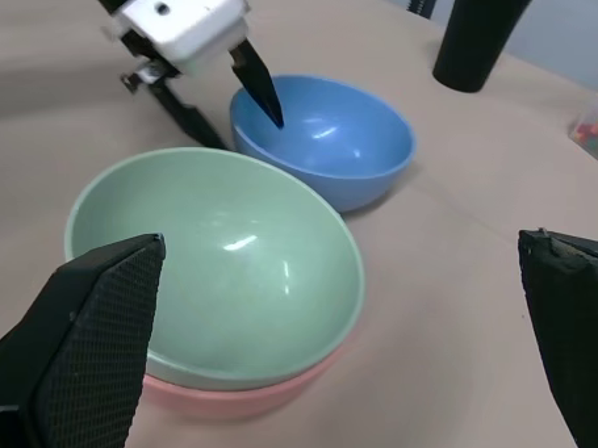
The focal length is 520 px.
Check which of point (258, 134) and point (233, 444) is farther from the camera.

point (258, 134)

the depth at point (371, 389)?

approx. 271 millimetres

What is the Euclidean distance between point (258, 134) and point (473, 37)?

approx. 298 millimetres

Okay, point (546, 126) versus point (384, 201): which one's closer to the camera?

point (384, 201)

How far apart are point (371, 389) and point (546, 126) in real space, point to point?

approx. 411 millimetres

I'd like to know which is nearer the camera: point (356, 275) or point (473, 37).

point (356, 275)

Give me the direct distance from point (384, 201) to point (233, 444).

approx. 212 millimetres

